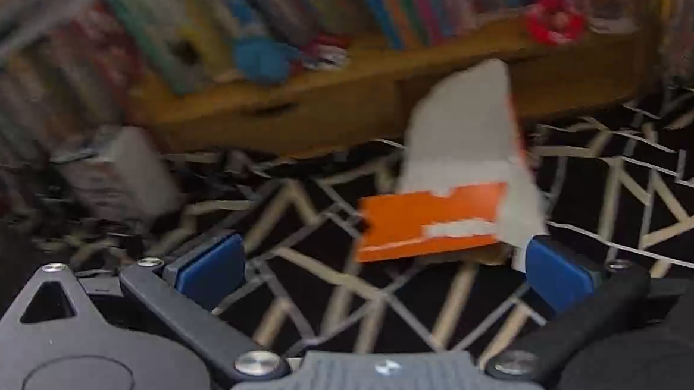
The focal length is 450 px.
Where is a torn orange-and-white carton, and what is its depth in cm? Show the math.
Pixel: (442, 203)
Edges: (450, 252), (460, 72)
Size in the image = √((460 − 450)² + (252 − 72)²) = 180 px
Real size ≈ 14.1 cm
Depth = focal length × real size ÷ size in the image = 450 × 14.1 ÷ 180 = 35.2 cm
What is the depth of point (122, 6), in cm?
37.5
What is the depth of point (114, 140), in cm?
40.4
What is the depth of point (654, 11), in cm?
33.5
